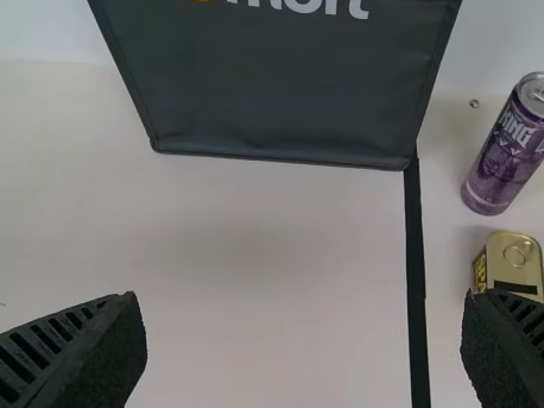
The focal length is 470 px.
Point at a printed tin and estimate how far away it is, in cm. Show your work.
Pixel: (511, 264)
Opposite edges: (474, 259), (543, 269)
Size in the image = √((543 − 474)² + (269 − 259)²) = 70 px
Physical size ≈ 6.4 cm
Depth = focal length × physical size / size in the image = 470 × 6.4 / 70 = 43.0 cm
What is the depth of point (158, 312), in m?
0.447
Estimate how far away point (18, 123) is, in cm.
53.0
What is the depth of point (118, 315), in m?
0.099
